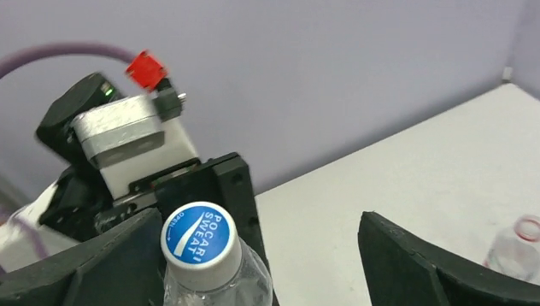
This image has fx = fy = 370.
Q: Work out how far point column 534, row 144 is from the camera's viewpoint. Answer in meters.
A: Along the camera's viewing axis, point column 534, row 144 is 0.742 m out.
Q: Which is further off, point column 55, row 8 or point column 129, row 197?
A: Checking point column 55, row 8 against point column 129, row 197, the farther from the camera turns out to be point column 55, row 8.
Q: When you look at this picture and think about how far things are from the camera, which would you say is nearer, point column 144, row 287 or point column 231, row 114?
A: In the comparison between point column 144, row 287 and point column 231, row 114, the closer to the camera is point column 144, row 287.
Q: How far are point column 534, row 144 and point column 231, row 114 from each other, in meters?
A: The estimated distance from point column 231, row 114 to point column 534, row 144 is 0.605 m.
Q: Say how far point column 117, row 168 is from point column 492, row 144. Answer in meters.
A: The estimated distance from point column 492, row 144 to point column 117, row 168 is 0.775 m.
